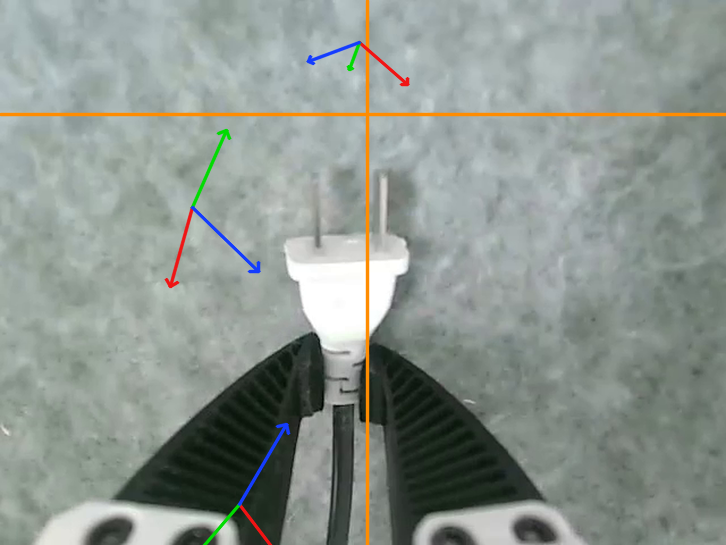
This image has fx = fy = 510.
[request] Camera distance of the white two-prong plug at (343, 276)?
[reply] 10.0 cm.
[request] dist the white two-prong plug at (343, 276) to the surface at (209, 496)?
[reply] 4.4 cm.
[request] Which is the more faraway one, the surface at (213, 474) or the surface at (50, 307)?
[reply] The surface at (50, 307).
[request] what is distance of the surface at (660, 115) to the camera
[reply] 10.0 cm.
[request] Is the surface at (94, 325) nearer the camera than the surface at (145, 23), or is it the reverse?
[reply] The surface at (145, 23).
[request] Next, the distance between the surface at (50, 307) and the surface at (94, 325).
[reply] 1.0 cm.
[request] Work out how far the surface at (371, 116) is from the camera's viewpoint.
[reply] 10.0 cm.
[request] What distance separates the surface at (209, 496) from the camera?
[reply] 8.0 cm.
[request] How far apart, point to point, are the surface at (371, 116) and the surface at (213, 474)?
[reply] 7.1 cm.
